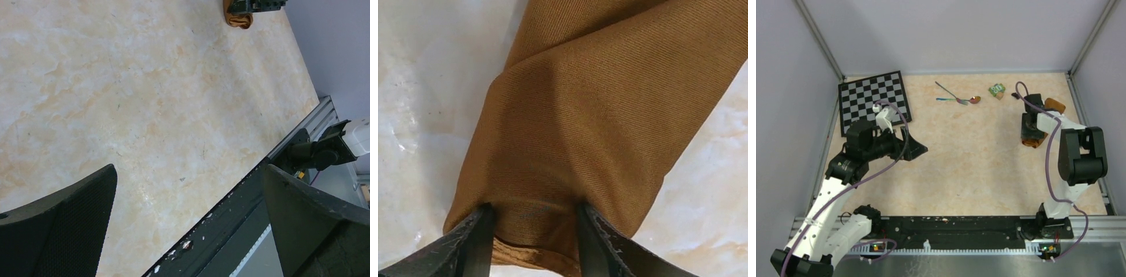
Report the distance the napkin seen at (605, 111) lies ahead of the fingertips along the gripper's heading. Measure in centimetres. Just the number.
Answer: 2.1
Which direction and how far sideways to align the fingertips with the napkin seen at (605, 111)? Measure in centimetres. Just the number. Count right as positive.
Answer: +2.8
